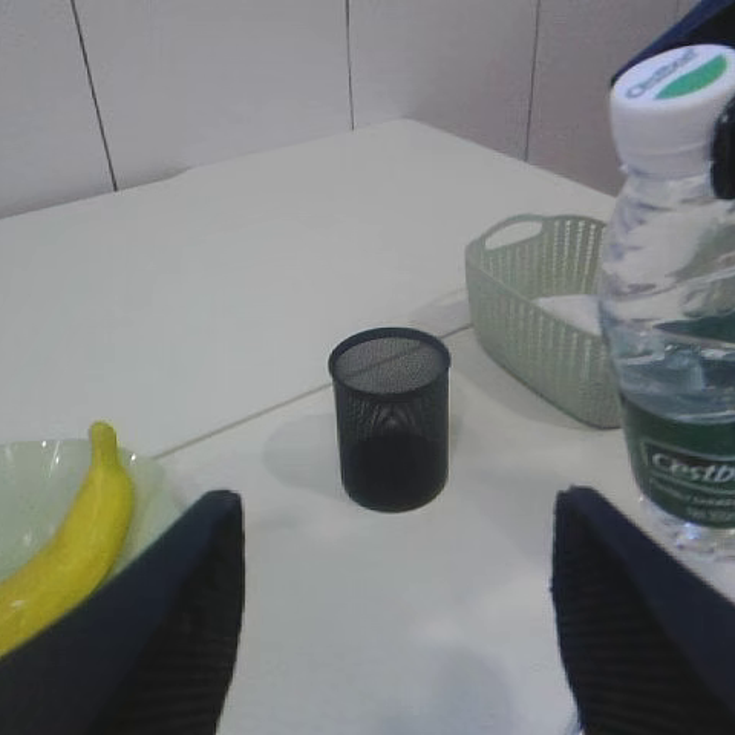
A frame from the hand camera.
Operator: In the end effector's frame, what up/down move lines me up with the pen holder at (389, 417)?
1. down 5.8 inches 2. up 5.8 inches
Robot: 1
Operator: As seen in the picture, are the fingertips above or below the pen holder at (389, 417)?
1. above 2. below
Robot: 2
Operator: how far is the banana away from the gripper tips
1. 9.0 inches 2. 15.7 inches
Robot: 2
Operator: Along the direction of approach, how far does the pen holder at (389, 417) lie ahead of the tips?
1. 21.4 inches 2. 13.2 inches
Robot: 2
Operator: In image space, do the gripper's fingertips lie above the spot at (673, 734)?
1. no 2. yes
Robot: 2
